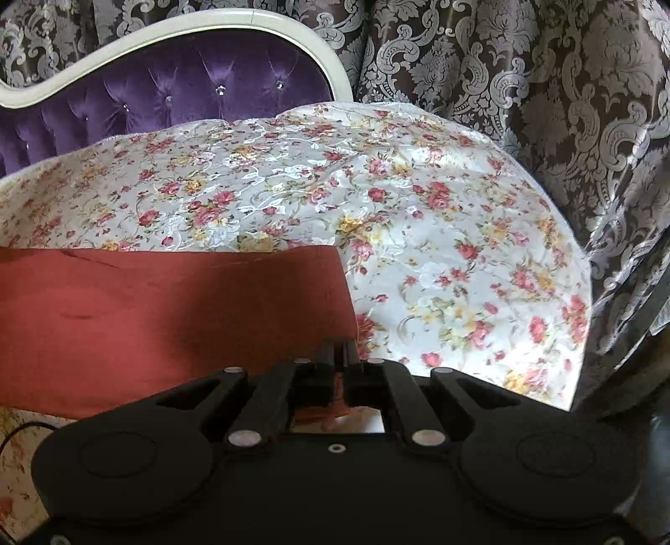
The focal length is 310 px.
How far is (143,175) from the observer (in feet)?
1.108

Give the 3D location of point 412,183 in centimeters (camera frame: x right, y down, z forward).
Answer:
(8.7, -10.8, 34.8)

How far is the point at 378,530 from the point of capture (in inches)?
1.38

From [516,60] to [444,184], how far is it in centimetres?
31.5

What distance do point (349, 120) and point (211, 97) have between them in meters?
0.238

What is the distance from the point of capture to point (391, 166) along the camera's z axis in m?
0.366

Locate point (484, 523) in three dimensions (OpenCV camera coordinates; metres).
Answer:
(0.023, 0.039, 0.033)

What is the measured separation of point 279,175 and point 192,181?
105 mm

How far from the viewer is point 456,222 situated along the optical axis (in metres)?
0.312

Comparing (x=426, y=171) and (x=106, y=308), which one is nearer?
(x=106, y=308)

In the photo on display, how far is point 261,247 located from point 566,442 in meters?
0.256

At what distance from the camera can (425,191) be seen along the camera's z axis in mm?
341

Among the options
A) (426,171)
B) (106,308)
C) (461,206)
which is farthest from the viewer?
(426,171)

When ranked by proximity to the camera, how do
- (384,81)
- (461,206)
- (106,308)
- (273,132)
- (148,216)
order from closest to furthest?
(106,308), (148,216), (461,206), (273,132), (384,81)

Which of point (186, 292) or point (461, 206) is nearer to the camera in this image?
point (186, 292)

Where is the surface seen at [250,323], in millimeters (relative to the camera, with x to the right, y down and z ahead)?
(-62, 33, 215)

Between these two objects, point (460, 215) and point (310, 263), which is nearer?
point (310, 263)

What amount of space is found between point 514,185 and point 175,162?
18.64 inches

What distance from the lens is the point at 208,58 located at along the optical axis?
1.263 feet

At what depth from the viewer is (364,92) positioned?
0.529 m

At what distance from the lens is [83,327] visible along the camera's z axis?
19.3 centimetres

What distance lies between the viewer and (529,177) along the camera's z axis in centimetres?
42.4

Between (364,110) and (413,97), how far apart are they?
14.3cm
